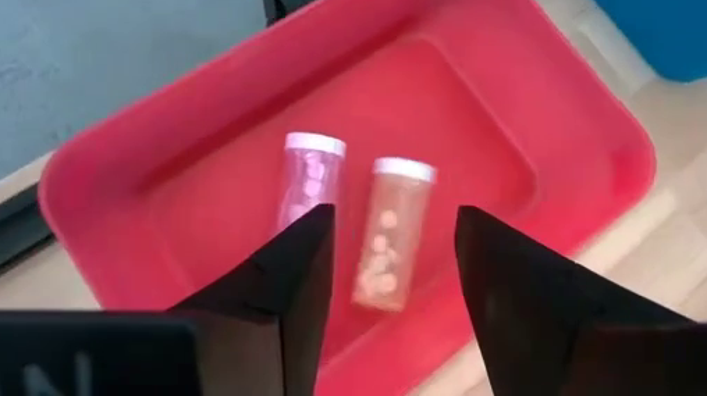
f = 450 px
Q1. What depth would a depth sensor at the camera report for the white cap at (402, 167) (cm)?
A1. I'd say 19.9 cm.

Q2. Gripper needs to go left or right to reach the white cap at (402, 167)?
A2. Right.

